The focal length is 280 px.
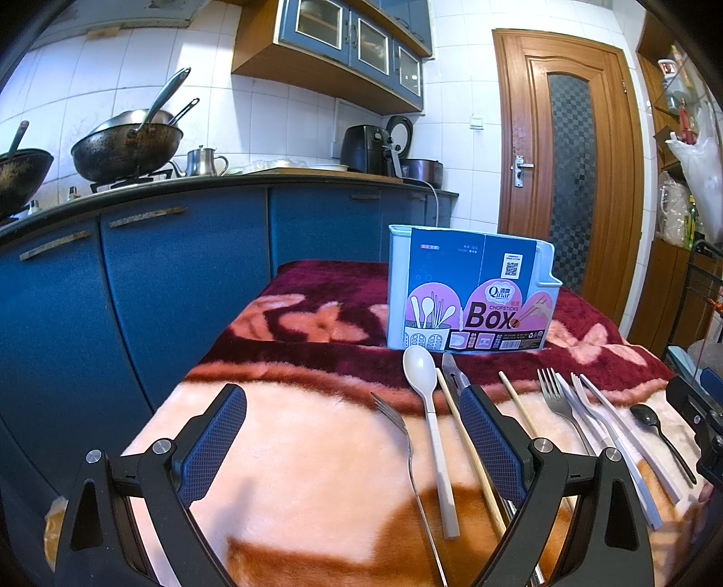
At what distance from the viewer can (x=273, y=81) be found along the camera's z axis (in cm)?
90.3

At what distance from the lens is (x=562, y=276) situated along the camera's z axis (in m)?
1.208

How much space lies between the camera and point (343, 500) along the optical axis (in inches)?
4.81

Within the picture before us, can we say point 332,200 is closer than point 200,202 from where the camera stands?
No

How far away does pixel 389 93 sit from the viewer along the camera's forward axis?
1.105 metres

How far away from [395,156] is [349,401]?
1.194m

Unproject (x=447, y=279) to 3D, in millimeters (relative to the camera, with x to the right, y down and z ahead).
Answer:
(80, -26, 232)

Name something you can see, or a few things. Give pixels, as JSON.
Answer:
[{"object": "wooden chopstick", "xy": [470, 452]}]

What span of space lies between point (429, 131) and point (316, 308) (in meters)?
1.589

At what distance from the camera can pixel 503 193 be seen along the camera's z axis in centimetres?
126.9

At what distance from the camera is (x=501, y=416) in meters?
0.082

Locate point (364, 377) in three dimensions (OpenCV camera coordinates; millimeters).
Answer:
(8, 55, 221)

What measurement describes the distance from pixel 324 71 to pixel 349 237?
786mm

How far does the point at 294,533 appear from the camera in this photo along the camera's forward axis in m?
0.101

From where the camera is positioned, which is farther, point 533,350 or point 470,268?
point 533,350

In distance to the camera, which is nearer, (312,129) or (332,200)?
(332,200)

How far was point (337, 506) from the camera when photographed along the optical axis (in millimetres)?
118

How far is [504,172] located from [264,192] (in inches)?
50.94
